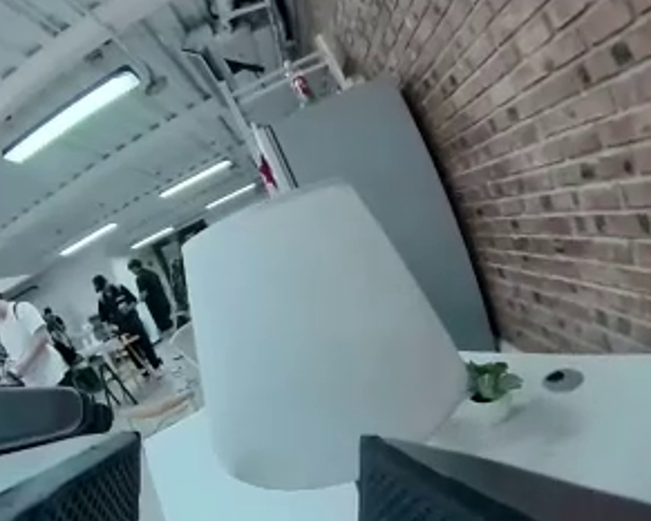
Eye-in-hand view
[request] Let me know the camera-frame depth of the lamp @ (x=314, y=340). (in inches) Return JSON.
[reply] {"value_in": 7.5}
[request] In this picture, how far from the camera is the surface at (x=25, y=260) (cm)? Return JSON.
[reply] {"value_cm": 331.8}
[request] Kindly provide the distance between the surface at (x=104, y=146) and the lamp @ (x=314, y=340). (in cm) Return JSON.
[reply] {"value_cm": 412.7}
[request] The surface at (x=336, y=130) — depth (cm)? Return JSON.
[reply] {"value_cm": 121.2}
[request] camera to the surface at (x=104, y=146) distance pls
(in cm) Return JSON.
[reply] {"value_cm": 320.1}
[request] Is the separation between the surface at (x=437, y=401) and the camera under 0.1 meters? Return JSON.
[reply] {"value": false}
